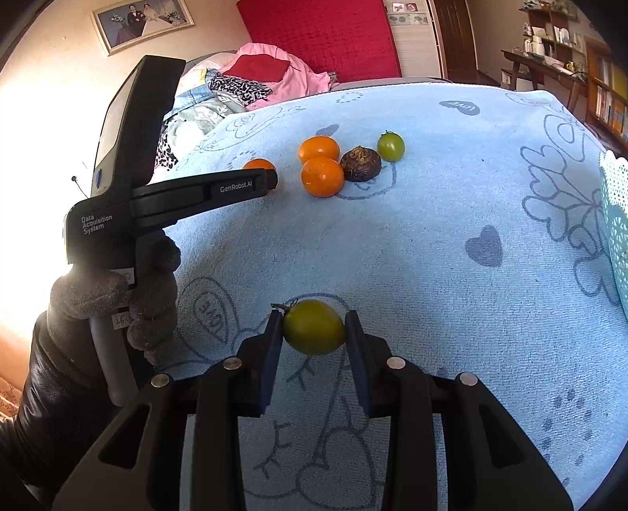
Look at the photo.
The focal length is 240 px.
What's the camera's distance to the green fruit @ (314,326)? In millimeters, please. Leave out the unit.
109

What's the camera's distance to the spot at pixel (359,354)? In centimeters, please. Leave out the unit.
8.7

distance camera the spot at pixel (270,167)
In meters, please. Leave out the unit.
0.233

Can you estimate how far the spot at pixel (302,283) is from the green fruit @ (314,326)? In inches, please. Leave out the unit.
2.5

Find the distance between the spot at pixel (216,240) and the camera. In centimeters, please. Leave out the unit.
22.7

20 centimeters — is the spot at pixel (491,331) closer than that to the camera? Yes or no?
Yes

